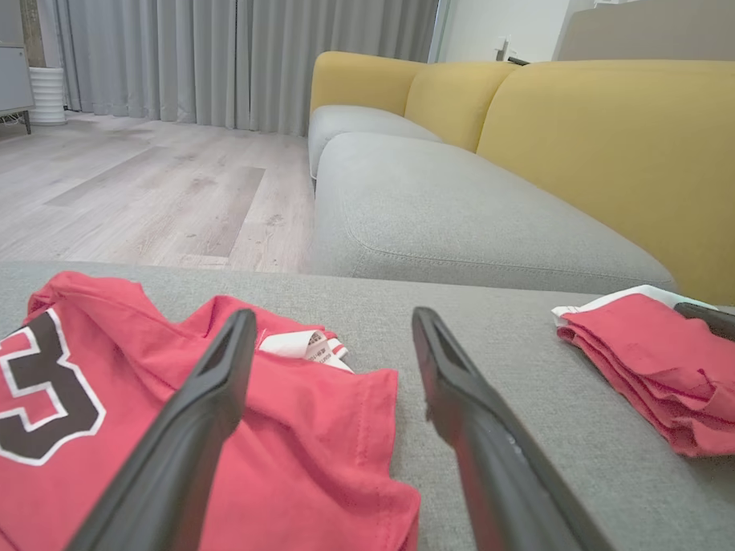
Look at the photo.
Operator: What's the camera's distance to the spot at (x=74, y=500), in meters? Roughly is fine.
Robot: Approx. 0.12m
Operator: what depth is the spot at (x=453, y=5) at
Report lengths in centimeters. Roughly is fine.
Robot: Approx. 282cm
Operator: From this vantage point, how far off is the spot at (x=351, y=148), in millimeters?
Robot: Approx. 1132mm
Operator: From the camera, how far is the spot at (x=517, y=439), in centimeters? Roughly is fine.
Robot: Approx. 7cm
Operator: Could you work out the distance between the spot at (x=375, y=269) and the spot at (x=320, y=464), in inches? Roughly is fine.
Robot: Approx. 16in
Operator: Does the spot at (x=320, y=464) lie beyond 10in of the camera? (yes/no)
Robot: No
